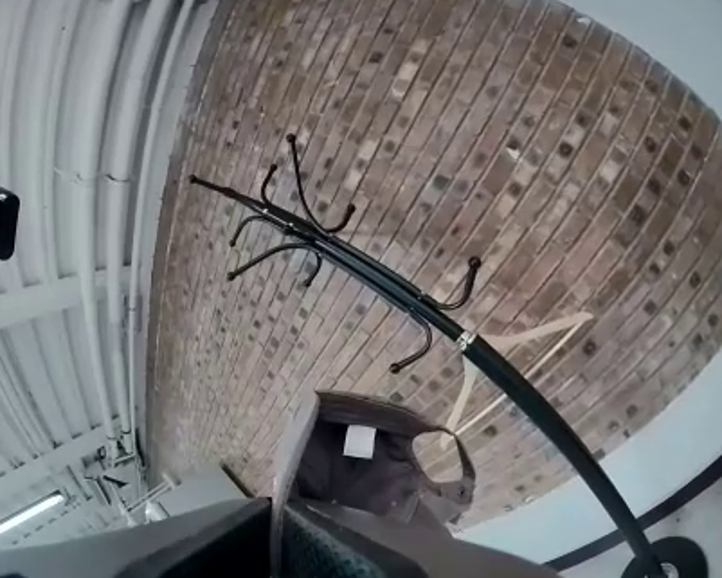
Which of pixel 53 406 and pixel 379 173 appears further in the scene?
pixel 53 406

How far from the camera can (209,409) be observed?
1.479 m

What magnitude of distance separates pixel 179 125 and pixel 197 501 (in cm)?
227.7

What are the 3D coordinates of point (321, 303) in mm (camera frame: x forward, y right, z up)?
(1041, -148, -52)

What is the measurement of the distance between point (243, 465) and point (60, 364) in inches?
72.81

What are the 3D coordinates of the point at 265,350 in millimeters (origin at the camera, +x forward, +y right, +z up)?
(1189, -437, -277)

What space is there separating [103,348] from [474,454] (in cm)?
247.8

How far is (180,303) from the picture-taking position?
142.7 centimetres

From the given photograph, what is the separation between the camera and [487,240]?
0.807 metres

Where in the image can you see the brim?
(288, 467)

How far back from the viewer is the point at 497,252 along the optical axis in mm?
800

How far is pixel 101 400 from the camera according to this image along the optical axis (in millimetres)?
1451

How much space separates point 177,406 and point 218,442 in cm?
53.5

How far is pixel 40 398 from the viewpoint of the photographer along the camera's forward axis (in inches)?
45.86

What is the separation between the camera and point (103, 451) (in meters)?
2.019

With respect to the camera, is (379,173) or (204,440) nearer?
(379,173)

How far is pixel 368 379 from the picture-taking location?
999 millimetres
